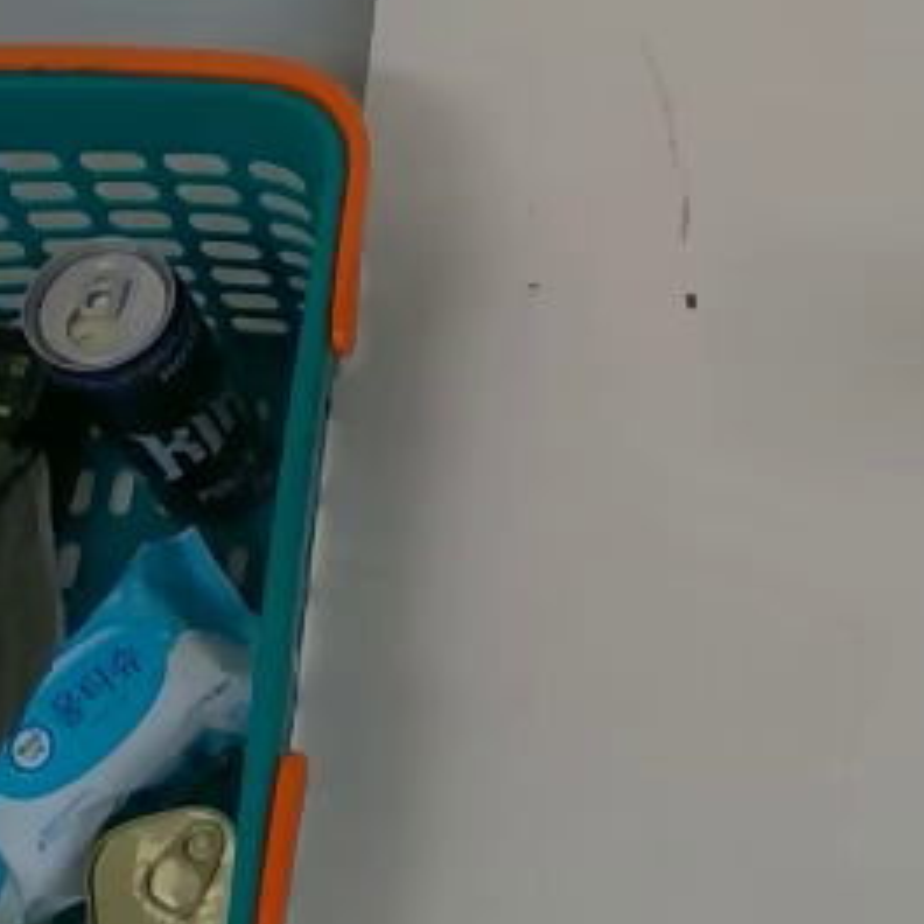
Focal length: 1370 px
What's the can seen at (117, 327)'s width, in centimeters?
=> 5.1
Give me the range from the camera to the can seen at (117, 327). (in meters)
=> 0.484
